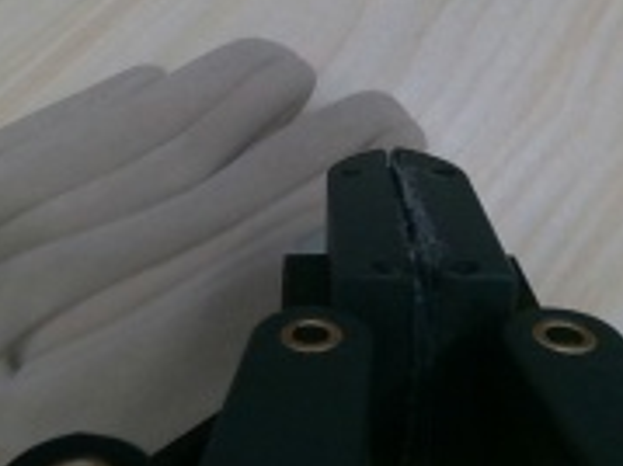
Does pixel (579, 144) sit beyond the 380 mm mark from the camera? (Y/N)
N

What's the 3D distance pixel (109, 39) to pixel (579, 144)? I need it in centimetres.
10.6 cm

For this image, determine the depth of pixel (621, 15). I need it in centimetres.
16.7 cm

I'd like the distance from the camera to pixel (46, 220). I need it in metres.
0.131 m

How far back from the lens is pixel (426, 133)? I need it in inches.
6.1 in

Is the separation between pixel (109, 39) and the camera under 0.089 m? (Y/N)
N

